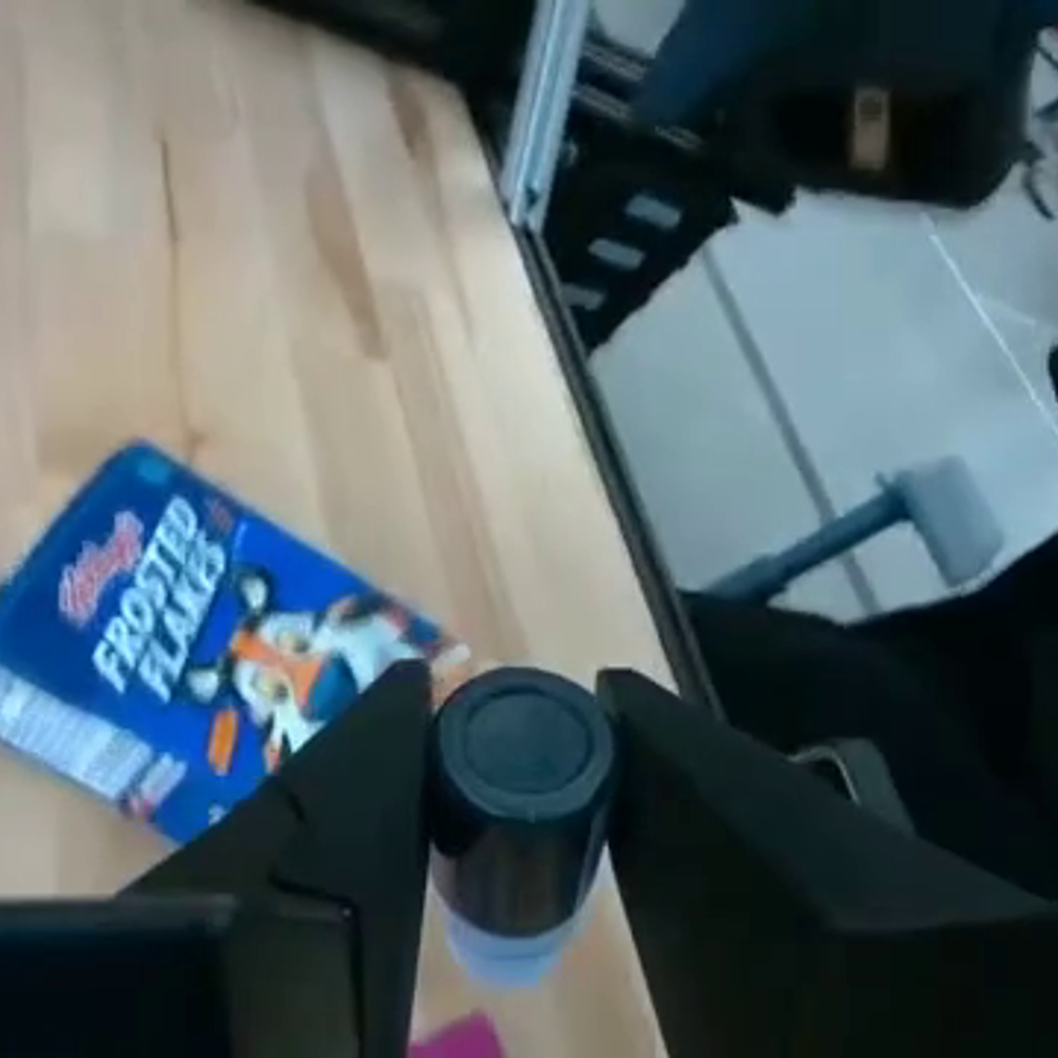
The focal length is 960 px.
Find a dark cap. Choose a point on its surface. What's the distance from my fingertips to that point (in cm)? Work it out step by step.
Where the fingertips would meet: pixel (517, 704), depth ≈ 11.0 cm
Dark cap: pixel (521, 753), depth ≈ 9.2 cm
Ahead = object depth - fingertip depth = 9.2 - 11.0 = -1.8 cm
Right of the fingertips ≈ -0.1 cm
Down from the fingertips ≈ 0.2 cm
Straight-line distance = √(ahead² + right² + down²) = √((-1.8)² + (-0.1)² + 0.2²) = 1.8 cm
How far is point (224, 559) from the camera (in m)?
0.243
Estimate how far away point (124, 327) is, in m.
0.317
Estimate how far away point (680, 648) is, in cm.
38.1
